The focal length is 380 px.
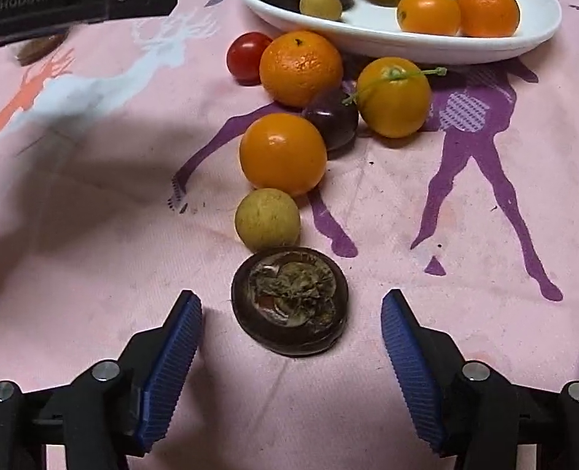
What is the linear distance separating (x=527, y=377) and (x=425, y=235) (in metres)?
0.07

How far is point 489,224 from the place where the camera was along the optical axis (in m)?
0.14

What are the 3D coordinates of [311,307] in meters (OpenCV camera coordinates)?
(0.007, 0.022, 0.112)

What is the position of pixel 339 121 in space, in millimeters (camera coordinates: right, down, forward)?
(22, -49, 157)

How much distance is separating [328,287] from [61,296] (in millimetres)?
116

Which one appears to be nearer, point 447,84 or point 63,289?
point 63,289

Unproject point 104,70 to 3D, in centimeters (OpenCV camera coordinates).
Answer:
(-14.4, -12.3, 24.5)

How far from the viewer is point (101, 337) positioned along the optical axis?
0.433ft

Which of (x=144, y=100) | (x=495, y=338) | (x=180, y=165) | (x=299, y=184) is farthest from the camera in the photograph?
(x=144, y=100)

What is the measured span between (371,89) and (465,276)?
0.280ft

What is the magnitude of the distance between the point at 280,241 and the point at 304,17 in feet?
0.41

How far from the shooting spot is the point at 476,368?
0.08 meters

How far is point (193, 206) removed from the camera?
16.2cm

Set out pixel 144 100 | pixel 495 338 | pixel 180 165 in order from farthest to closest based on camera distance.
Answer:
pixel 144 100 → pixel 180 165 → pixel 495 338

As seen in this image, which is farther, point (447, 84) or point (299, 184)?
point (447, 84)

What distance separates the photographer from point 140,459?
0.10 meters

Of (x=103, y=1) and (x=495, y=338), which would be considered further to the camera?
(x=495, y=338)

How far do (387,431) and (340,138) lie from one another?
0.389 feet

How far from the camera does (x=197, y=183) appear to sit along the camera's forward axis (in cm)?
17.0

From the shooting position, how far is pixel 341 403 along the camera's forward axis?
0.364ft

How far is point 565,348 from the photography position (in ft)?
0.35

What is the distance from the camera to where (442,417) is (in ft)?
0.22

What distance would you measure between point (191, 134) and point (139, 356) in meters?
0.14
